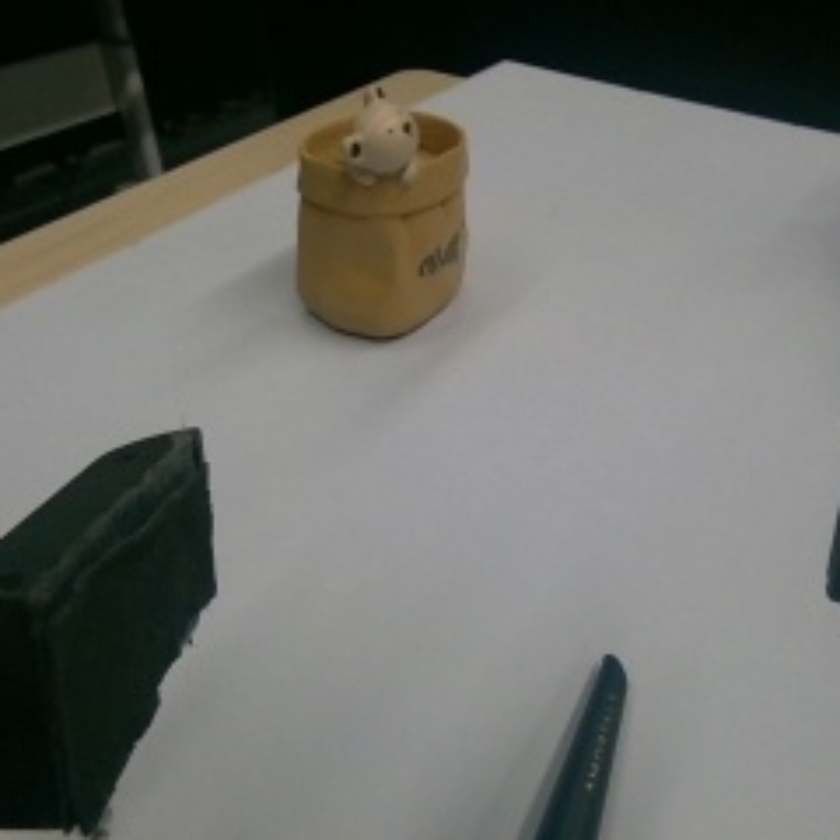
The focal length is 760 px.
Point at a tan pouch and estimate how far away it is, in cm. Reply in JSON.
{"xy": [379, 239], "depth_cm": 31.8}
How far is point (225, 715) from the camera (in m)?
0.21
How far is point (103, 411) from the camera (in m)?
0.31
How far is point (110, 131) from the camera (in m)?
1.96
